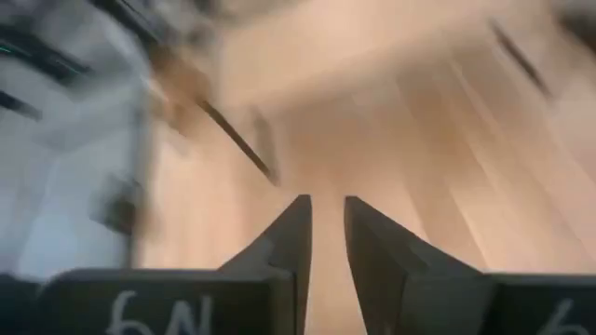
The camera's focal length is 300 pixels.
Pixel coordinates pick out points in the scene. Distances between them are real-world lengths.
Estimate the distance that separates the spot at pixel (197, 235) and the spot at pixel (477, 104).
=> 42.2 cm
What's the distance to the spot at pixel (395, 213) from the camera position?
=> 36.8 cm
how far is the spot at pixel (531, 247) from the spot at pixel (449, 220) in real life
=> 8.0 cm
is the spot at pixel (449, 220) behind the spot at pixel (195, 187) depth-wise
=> no
